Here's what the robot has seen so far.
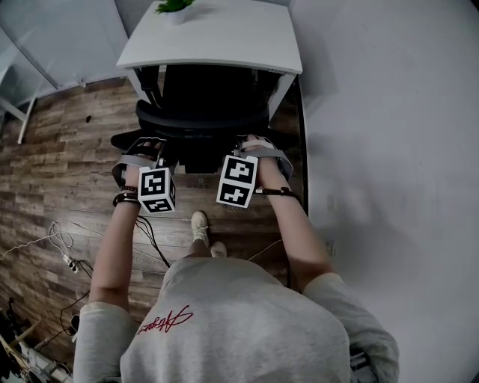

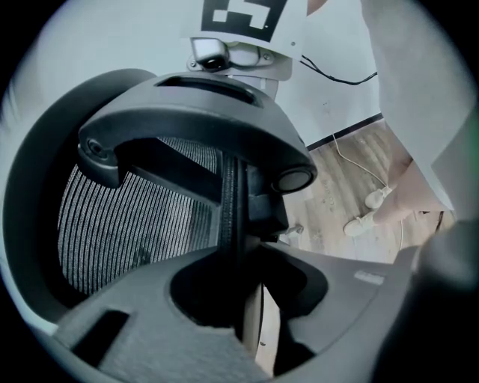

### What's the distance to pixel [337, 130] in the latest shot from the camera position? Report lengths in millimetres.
714 mm

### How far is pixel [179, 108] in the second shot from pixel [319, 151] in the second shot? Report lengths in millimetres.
1188 mm

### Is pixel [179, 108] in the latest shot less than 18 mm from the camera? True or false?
false

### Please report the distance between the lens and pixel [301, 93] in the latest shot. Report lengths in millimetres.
528 mm

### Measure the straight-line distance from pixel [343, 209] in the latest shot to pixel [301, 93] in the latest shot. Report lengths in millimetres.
838 mm

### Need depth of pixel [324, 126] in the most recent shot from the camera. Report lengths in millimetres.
708 mm

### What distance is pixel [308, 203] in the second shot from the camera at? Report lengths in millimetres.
855 mm

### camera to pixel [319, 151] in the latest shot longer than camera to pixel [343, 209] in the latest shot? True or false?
true

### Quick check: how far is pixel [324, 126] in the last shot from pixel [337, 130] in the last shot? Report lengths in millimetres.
146 mm

